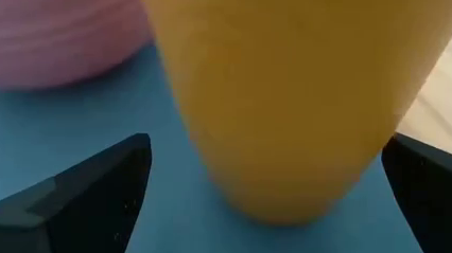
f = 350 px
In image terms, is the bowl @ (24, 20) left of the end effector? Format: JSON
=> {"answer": true}
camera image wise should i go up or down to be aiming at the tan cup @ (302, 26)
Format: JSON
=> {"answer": "up"}
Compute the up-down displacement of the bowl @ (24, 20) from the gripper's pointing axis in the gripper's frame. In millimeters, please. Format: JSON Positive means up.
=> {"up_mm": 37}
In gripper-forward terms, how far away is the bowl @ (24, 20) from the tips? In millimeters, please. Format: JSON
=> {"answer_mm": 17}
